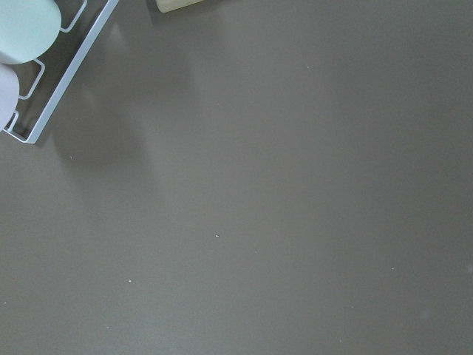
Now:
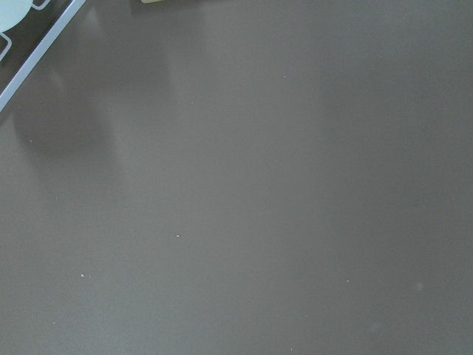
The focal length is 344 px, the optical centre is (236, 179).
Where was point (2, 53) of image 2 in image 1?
[37, 78]
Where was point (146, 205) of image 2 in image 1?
[183, 209]
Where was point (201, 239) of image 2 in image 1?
[239, 237]
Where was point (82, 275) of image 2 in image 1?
[129, 280]
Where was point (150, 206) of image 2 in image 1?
[187, 209]
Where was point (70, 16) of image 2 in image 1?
[95, 35]
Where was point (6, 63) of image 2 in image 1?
[41, 87]
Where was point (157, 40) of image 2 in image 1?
[179, 47]
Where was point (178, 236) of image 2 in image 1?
[217, 236]
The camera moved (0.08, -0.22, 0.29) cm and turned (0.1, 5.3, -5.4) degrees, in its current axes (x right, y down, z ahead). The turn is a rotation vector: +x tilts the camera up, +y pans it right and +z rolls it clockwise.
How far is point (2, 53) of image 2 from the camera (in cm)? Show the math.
Match in image 1: (37, 78)
Lens distortion: small
Corrected for the turn = (37, 78) rotated by (-0.1, -5.3, 5.4) degrees = (3, 52)
Disparity in x = 3 - 2 = 1 px, too small to triangulate
Estimated depth ~ 36.0 cm
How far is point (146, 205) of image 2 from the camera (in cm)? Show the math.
Match in image 1: (183, 209)
Lens distortion: small
Corrected for the turn = (183, 209) rotated by (-0.1, -5.3, 5.4) degrees = (147, 203)
Disparity in y = 203 - 205 = -2 px, too small to triangulate
Estimated depth ~ 36.9 cm
